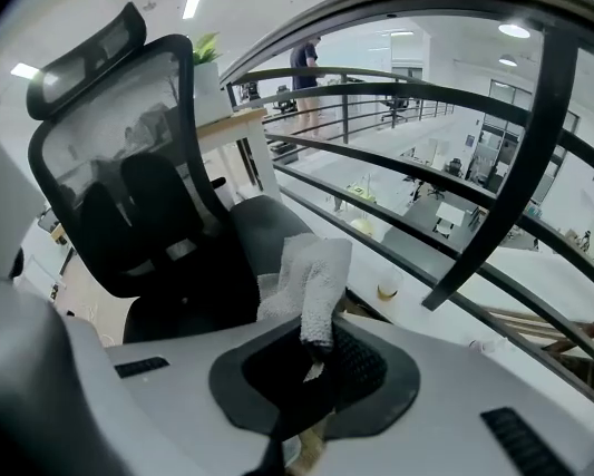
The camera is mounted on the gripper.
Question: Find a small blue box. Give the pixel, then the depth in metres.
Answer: There isn't a small blue box in this view.

Question: Locate the cloth with one point.
Answer: (305,274)

